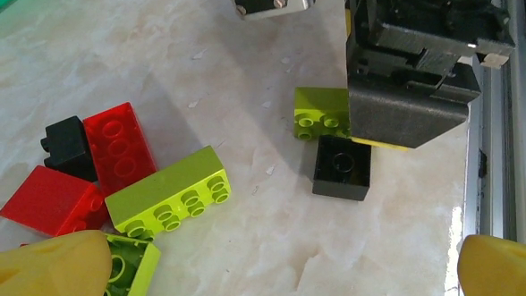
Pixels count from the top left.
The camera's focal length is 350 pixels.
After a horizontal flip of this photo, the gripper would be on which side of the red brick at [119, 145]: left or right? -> Left
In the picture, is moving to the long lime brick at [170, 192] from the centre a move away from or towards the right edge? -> Away from
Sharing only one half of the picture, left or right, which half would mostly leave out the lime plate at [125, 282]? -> Right
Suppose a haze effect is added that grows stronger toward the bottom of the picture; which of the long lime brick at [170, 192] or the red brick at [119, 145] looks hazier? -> The long lime brick
